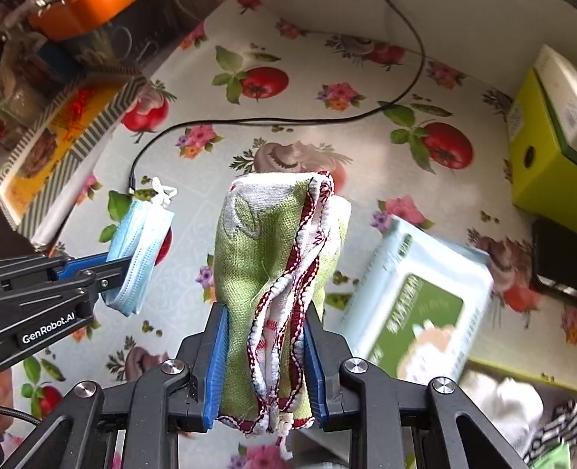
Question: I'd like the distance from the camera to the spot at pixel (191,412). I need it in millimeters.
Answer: 62 mm

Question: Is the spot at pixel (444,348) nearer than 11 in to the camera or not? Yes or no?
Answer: yes

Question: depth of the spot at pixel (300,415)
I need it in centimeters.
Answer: 9.6 cm

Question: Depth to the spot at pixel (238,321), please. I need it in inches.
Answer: 4.5 in

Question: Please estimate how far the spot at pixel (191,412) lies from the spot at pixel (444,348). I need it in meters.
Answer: 0.158 m

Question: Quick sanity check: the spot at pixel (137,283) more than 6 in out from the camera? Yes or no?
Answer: yes

